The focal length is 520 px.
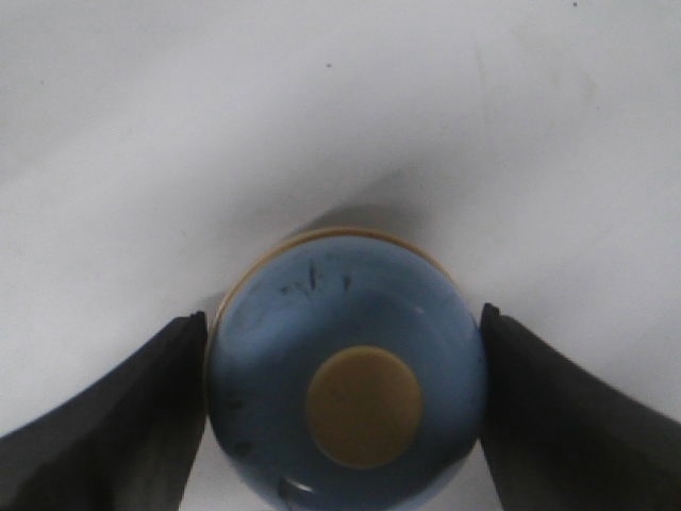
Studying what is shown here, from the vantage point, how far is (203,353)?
0.112 m

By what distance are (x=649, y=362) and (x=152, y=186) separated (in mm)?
148

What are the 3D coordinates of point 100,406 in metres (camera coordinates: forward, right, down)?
(0.077, -0.035, 0.026)

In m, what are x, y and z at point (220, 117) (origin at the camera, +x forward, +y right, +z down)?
(0.144, -0.033, -0.031)

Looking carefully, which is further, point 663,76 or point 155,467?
point 663,76

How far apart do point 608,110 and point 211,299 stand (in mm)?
127

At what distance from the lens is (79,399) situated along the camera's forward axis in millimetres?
79

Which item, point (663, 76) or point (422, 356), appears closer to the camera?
point (422, 356)

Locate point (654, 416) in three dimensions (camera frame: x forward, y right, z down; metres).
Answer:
(0.074, 0.044, 0.026)

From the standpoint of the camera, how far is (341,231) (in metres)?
0.143

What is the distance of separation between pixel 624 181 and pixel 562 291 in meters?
0.038

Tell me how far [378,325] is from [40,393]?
0.097 metres

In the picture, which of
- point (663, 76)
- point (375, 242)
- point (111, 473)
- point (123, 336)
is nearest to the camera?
point (111, 473)

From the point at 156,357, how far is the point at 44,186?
0.072m

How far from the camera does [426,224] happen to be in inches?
5.81

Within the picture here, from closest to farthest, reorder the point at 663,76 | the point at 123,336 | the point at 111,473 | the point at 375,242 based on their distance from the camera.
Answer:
the point at 111,473
the point at 375,242
the point at 123,336
the point at 663,76

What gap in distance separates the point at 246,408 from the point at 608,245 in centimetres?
11.5

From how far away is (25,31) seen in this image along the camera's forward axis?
14.0 centimetres

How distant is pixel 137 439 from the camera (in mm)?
82

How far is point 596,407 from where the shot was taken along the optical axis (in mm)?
78

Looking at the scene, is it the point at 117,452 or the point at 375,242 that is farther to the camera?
the point at 375,242

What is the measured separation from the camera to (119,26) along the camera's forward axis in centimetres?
14.3

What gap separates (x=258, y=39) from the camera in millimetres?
146
